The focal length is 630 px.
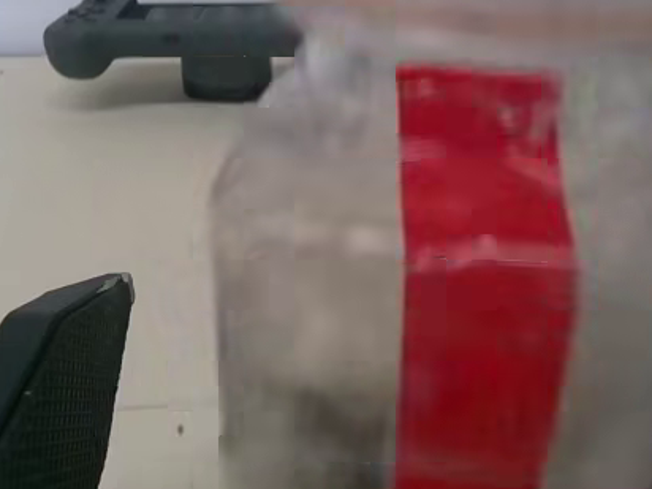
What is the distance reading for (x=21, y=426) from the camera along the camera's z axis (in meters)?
0.061

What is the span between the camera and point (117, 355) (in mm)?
91

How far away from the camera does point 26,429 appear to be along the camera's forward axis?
2.45 inches

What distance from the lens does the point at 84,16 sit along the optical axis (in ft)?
1.292

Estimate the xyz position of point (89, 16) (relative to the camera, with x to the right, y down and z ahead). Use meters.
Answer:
(-0.153, -0.148, 0.394)

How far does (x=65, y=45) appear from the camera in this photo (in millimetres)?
378

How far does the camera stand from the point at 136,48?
38.9cm

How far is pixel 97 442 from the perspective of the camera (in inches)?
3.20

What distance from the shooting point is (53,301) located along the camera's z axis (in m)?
0.078

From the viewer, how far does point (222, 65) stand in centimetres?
40.2
